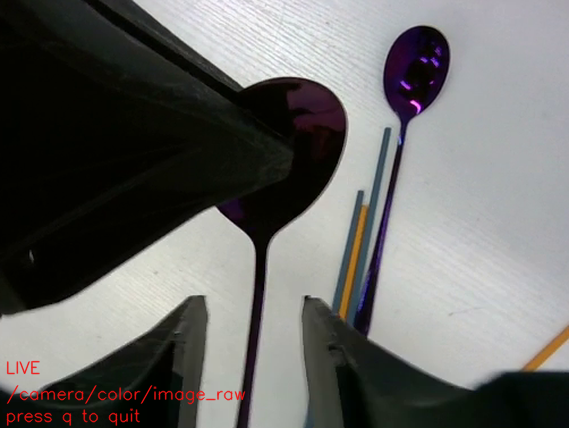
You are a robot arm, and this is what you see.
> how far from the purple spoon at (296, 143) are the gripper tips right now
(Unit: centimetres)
6
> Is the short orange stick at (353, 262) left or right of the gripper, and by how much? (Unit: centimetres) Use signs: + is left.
-7
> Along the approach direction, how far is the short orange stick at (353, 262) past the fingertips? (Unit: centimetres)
11
